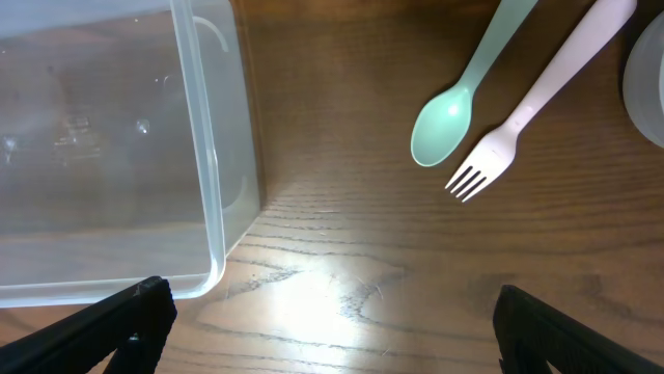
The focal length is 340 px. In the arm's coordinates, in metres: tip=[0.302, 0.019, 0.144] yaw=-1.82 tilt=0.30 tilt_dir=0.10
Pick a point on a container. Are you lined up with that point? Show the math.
Container: at (130, 206)
Spot straight below the gripper: (352, 201)
Gap right in the picture ≈ -0.178 m
Gap up in the picture ≈ -0.008 m
Picture right, in the arm's axes = (cos(yaw), sin(yaw)) = (cos(-1.82), sin(-1.82)) = (-0.247, -0.969)
Picture up, in the arm's axes = (-sin(yaw), cos(yaw)) = (0.969, -0.247)
Move = gap right × picture right + gap up × picture up = -0.178 × (-0.247, -0.969) + (-0.008) × (0.969, -0.247) = (0.036, 0.174) m
Goal = tip + move = (0.302, 0.019) + (0.036, 0.174) = (0.338, 0.193) m
Distance to move = √(0.036² + 0.174²) = 0.178 m
Lined up (within 0.02 m)? 0.178 ≥ 0.02, so no
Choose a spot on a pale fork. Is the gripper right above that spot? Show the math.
Pale fork: at (490, 160)
Spot straight below the gripper: (352, 201)
Gap right in the picture ≈ 0.093 m
Gap up in the picture ≈ 0.032 m
Picture right, in the arm's axes = (cos(yaw), sin(yaw)) = (cos(-1.82), sin(-1.82)) = (-0.247, -0.969)
Picture up, in the arm's axes = (-sin(yaw), cos(yaw)) = (0.969, -0.247)
Move = gap right × picture right + gap up × picture up = 0.093 × (-0.247, -0.969) + 0.032 × (0.969, -0.247) = (0.008, -0.098) m
Goal = tip + move = (0.302, 0.019) + (0.008, -0.098) = (0.310, -0.079) m
Distance to move = √(0.008² + (-0.098)²) = 0.098 m
Lined up (within 0.02 m)? 0.098 ≥ 0.02, so no
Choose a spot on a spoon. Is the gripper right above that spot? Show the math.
Spoon: at (443, 118)
Spot straight below the gripper: (352, 201)
Gap right in the picture ≈ 0.061 m
Gap up in the picture ≈ 0.060 m
Picture right, in the arm's axes = (cos(yaw), sin(yaw)) = (cos(-1.82), sin(-1.82)) = (-0.247, -0.969)
Picture up, in the arm's axes = (-sin(yaw), cos(yaw)) = (0.969, -0.247)
Move = gap right × picture right + gap up × picture up = 0.061 × (-0.247, -0.969) + 0.060 × (0.969, -0.247) = (0.043, -0.074) m
Goal = tip + move = (0.302, 0.019) + (0.043, -0.074) = (0.345, -0.055) m
Distance to move = √(0.043² + (-0.074)²) = 0.086 m
Lined up (within 0.02 m)? 0.086 ≥ 0.02, so no
